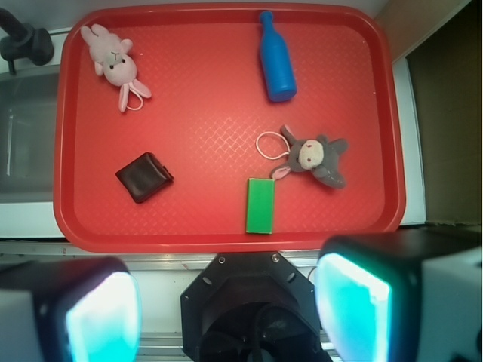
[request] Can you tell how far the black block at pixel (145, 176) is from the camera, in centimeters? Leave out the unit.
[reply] 27.1
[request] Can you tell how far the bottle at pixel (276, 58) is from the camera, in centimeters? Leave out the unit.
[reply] 27.7
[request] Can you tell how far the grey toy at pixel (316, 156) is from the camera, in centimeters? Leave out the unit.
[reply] 26.3
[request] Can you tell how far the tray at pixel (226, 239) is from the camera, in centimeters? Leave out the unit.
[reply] 27.8
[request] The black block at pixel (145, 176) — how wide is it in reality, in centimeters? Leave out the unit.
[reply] 4.7
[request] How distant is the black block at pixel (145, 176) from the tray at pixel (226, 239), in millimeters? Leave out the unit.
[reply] 113
